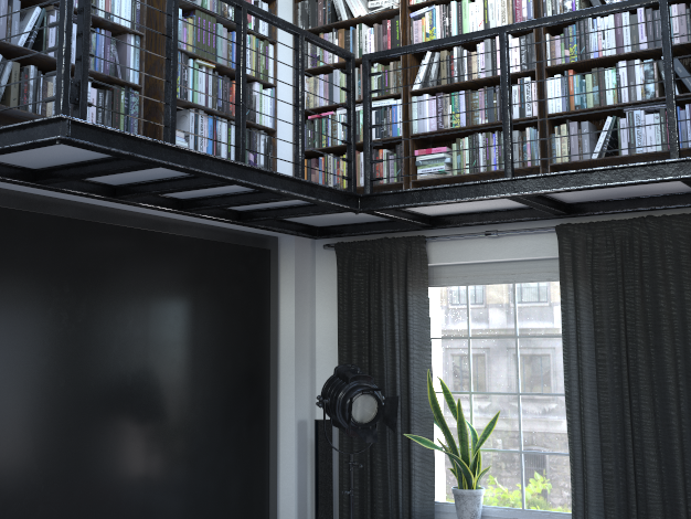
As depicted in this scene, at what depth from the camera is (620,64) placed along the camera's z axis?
552 cm

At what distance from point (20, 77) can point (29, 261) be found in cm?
97

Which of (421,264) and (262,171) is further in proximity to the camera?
(421,264)

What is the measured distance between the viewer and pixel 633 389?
555 cm

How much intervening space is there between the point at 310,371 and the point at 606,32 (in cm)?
290

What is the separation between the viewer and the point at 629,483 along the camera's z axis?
17.9 ft

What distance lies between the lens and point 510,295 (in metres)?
6.20

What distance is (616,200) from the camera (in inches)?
224

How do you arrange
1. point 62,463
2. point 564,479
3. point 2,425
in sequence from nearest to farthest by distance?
point 2,425
point 62,463
point 564,479

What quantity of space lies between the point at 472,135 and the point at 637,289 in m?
1.32

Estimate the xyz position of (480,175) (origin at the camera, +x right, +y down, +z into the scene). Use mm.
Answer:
(817, -514, 5949)

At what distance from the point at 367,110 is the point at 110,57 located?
152cm

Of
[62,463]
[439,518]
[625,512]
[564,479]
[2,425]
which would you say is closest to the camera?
[2,425]

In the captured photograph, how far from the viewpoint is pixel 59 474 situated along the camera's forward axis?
495 cm

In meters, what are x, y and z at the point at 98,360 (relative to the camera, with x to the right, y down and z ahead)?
(-1.31, 0.54, 5.21)

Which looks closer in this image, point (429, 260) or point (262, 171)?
point (262, 171)

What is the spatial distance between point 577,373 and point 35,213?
3127 mm

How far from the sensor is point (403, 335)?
627 centimetres

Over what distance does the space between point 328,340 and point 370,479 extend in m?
0.96

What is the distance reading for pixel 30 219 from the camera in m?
4.86

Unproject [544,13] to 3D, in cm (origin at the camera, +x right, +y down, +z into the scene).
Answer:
(118, -146, 578)

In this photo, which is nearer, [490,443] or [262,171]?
[262,171]

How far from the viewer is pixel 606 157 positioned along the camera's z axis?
5.50 meters
